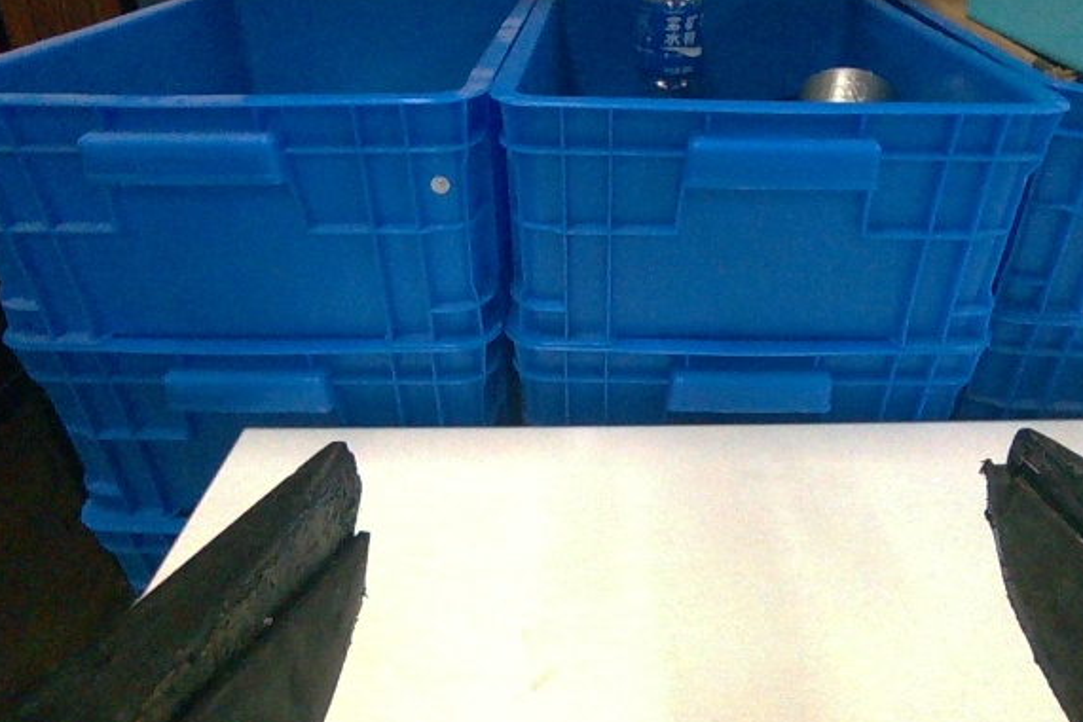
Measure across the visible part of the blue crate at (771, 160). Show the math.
Physical span ~ 29.4 cm
Endpoints: (508, 159), (1036, 163)
Span in pixels = sqrt((1036 - 508)**2 + (163 - 159)**2) = 528 px
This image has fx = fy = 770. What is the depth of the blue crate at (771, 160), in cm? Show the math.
Depth = focal length * physical span / span in pixels = 770 * 29.4 / 528 = 42.9 cm
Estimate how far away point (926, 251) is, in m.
0.450
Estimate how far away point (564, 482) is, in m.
0.450
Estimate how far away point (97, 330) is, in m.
0.471
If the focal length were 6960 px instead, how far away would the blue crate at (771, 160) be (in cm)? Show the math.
Depth = focal length * physical span / span in pixels = 6960 * 29.4 / 528 = 387.5 cm
